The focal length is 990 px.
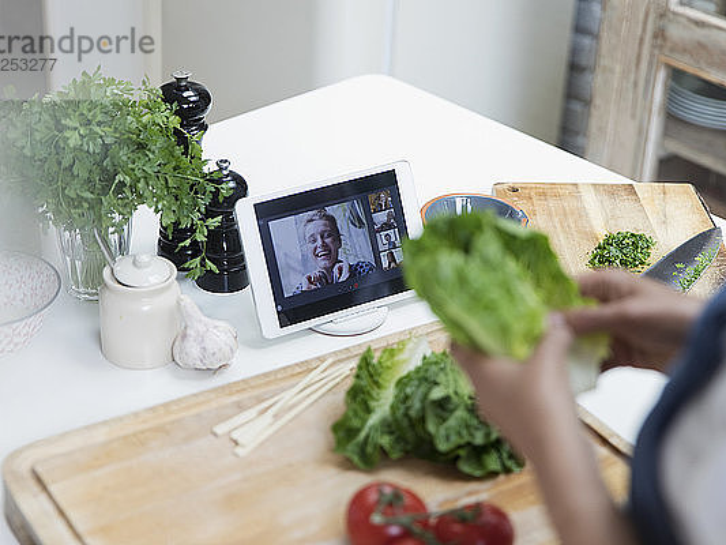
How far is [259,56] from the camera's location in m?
2.85

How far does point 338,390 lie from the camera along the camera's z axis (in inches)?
48.6

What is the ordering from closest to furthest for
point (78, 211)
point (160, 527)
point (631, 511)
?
point (631, 511)
point (160, 527)
point (78, 211)

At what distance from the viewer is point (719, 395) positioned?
660 millimetres

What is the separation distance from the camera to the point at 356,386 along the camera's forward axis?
1170mm

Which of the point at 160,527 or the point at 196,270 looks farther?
the point at 196,270

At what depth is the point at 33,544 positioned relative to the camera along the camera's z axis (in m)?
1.03

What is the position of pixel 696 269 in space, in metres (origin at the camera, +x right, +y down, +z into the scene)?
(0.48, 0.00, 1.44)

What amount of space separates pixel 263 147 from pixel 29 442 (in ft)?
2.71

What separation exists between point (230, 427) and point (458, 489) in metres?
0.27

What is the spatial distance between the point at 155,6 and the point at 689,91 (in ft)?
4.84

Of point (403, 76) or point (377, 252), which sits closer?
point (377, 252)

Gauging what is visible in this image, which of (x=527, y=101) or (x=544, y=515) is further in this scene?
(x=527, y=101)

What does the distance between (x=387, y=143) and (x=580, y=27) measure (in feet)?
5.34

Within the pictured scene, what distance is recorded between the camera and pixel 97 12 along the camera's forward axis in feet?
7.80

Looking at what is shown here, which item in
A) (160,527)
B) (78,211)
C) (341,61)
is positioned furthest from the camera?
(341,61)

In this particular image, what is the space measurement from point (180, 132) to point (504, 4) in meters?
1.95

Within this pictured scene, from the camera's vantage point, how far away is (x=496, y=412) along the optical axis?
0.76 metres

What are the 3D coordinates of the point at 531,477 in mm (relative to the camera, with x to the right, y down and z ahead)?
(189, 230, 1114)

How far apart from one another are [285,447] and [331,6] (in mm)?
1877

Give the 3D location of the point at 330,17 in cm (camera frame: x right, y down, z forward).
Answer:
(-9, -72, 279)

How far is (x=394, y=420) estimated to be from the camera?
113cm

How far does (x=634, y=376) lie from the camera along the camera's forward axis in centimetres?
133
